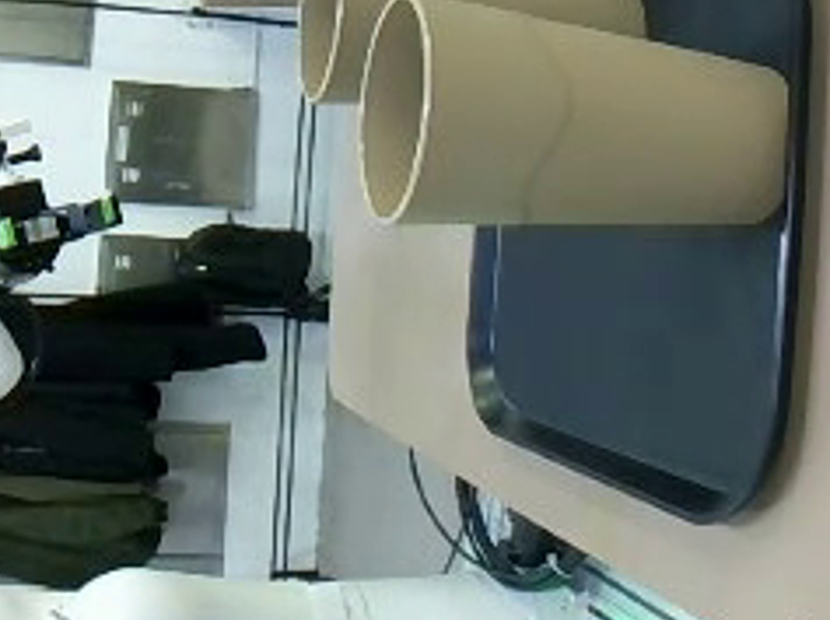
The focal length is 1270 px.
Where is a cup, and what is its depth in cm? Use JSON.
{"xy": [506, 117], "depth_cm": 43.2}
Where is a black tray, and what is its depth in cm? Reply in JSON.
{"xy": [628, 345], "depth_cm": 61.5}
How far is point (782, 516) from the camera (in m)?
0.482
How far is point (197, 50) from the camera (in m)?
4.219
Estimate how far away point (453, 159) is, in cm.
43.0
